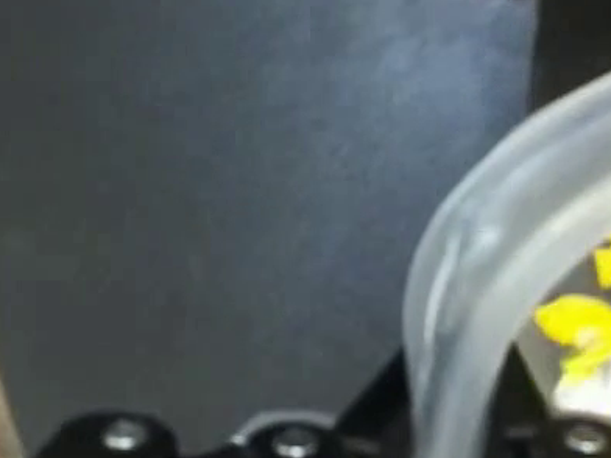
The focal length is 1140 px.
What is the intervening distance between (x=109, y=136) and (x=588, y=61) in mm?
108

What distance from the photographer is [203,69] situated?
25.0cm

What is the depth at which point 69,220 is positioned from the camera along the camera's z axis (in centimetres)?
28.1

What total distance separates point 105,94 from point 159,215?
1.27 inches

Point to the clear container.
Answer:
[505, 240]

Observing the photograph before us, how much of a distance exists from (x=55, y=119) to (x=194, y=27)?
0.146ft

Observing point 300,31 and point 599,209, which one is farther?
point 300,31

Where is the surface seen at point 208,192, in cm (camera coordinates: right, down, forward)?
(-2.3, -0.8, 26.6)

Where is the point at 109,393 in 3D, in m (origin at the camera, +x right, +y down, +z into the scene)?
(-0.054, 0.045, 0.310)

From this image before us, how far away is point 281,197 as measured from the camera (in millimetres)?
262

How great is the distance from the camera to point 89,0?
0.248 metres

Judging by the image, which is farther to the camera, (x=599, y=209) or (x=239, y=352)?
(x=239, y=352)

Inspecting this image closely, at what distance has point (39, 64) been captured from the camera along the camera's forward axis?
0.853 ft

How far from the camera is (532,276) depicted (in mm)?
145

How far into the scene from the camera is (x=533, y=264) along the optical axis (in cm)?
14.5

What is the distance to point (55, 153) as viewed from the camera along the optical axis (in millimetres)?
272

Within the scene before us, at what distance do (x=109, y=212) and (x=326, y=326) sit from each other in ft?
0.195
